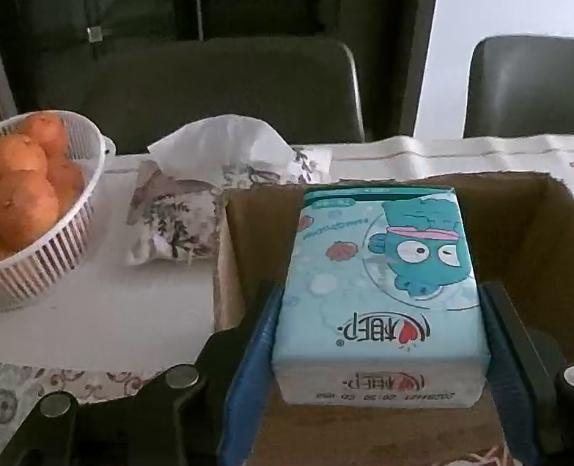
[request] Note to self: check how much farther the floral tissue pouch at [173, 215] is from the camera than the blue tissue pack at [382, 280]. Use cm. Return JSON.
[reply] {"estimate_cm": 29.8}
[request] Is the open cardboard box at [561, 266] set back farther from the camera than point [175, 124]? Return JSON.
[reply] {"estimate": false}
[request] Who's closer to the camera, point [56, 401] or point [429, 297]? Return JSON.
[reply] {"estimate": "point [56, 401]"}
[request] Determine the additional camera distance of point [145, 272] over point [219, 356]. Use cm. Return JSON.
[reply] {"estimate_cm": 33.7}
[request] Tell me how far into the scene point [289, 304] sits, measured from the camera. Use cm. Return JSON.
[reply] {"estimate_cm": 11.0}
